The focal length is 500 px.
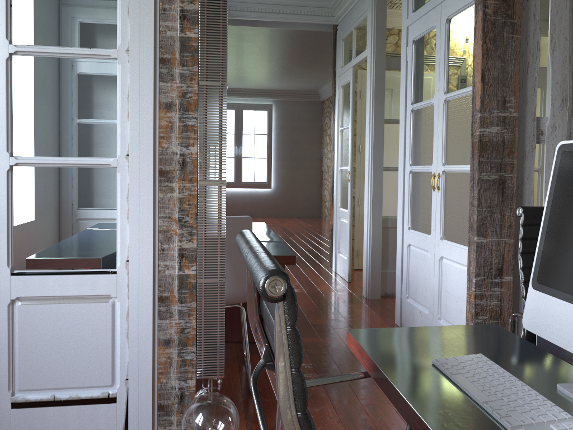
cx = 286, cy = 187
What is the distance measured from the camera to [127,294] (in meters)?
2.01

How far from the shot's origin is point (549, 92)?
3.82 meters

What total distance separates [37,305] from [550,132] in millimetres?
2274

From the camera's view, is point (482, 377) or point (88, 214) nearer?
point (482, 377)

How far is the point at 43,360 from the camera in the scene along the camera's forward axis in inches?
77.9

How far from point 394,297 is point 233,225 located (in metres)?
2.59

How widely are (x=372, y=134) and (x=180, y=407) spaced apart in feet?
9.74

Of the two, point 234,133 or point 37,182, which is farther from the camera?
point 234,133

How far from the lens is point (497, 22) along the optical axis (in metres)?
2.08

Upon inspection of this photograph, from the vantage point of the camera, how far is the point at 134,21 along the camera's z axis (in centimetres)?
196

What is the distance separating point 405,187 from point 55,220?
7.87ft

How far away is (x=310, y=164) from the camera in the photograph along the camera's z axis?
11942mm

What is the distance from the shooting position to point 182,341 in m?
2.02

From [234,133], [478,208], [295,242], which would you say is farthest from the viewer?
[234,133]

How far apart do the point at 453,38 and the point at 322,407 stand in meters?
2.17

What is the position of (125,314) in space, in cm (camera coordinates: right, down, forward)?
(-65, 52, 201)

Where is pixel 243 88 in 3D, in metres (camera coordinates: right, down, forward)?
(-1.00, -2.28, 11.42)

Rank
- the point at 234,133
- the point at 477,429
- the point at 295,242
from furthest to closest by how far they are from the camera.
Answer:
1. the point at 234,133
2. the point at 295,242
3. the point at 477,429

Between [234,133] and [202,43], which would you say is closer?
[202,43]

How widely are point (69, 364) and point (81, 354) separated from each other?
0.06 meters

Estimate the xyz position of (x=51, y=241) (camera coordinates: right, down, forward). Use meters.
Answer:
(-0.93, 0.22, 1.97)

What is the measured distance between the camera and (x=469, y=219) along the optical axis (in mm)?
2154

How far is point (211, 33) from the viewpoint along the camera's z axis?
77.6 inches
